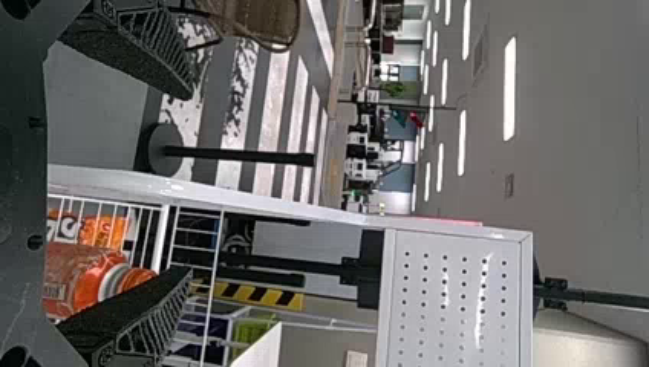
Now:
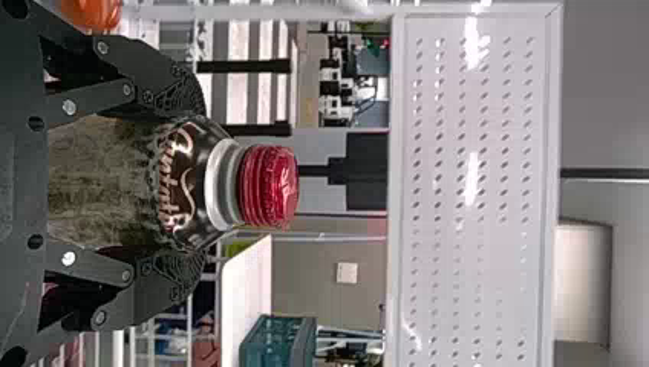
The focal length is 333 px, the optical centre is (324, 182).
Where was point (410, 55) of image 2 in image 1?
[398, 264]
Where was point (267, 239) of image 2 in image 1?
[277, 327]
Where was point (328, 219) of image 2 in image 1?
[340, 303]
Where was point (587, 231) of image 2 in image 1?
[620, 345]
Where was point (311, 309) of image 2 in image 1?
out of view
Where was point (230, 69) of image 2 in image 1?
[259, 159]
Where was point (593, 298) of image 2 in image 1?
out of view
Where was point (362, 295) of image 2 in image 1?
out of view
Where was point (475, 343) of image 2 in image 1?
out of view
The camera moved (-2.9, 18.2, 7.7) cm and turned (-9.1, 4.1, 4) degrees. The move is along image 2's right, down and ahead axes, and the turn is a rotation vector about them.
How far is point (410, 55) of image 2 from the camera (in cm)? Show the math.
Match in image 1: (398, 264)
Lens distortion: small
With the camera's turn undone = (398, 264) rotated by (9.1, -4.1, -4) degrees = (375, 205)
Shift in y = 205 − 55 = 150 px
Pixels from centre = 205 − 182 = 23 px
Depth = (focal length × move down − pixels from centre × move ahead) ÷ shift = (333 × 18.2 − 23 × 7.7) ÷ 150 = (6060.6 − 177.1) ÷ 150 = 5883.5 ÷ 150 = 39.2 cm
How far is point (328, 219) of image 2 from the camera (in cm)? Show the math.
Match in image 1: (340, 303)
Lens distortion: small
With the camera's turn undone = (340, 303) rotated by (9.1, -4.1, -4) degrees = (322, 245)
Shift in y = 245 − 219 = 26 px
Pixels from centre = 245 − 182 = 63 px
Depth = (focal length × move down − pixels from centre × move ahead) ÷ shift = (333 × 18.2 − 63 × 7.7) ÷ 26 = (6060.6 − 485.1) ÷ 26 = 5575.5 ÷ 26 = 214.4 cm
